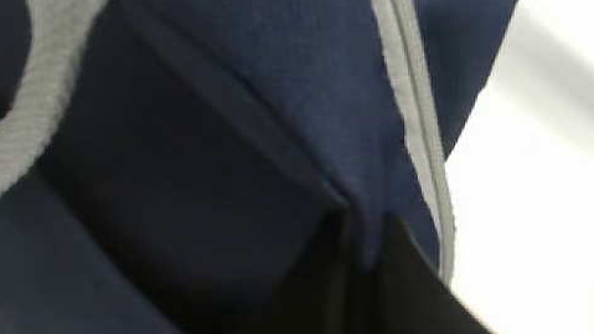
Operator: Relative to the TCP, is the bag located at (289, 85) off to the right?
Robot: No.
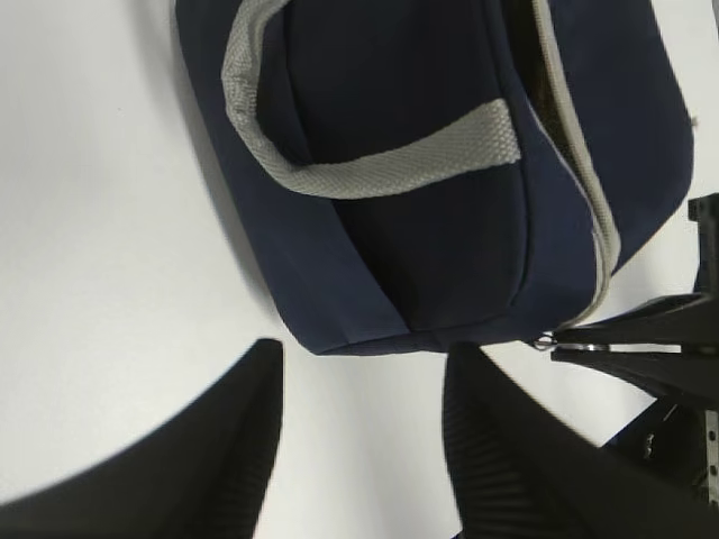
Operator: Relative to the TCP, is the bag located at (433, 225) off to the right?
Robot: Yes.
